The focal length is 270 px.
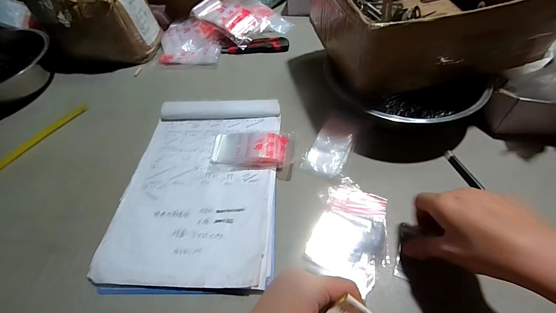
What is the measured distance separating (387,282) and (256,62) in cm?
47.8

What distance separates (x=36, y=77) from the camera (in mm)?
541

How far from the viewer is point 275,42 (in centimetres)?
60.1

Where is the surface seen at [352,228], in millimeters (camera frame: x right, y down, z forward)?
(96, 92, 343)

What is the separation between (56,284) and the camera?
32.3 centimetres

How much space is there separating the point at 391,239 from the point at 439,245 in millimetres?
76

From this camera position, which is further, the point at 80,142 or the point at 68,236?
the point at 80,142

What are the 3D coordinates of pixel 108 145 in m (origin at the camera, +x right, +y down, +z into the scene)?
(-0.302, -0.020, 0.477)

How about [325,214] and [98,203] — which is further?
[98,203]

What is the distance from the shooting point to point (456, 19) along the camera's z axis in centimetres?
30.4

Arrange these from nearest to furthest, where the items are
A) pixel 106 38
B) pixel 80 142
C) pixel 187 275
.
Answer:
1. pixel 187 275
2. pixel 80 142
3. pixel 106 38

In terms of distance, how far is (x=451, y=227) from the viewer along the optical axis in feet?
0.835

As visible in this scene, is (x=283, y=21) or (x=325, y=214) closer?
(x=325, y=214)

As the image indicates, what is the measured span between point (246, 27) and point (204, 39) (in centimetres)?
10.2

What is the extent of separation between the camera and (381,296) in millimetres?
301

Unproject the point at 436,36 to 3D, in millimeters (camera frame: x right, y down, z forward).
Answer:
(191, -144, 319)

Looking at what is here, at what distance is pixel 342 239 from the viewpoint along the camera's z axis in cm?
33.9

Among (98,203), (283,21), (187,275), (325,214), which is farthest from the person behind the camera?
(283,21)

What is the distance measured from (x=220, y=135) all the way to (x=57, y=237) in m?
0.265

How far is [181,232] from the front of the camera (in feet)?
1.156

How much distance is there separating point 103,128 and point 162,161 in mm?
169

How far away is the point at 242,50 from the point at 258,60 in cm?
4.8

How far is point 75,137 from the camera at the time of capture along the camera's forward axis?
49.0cm
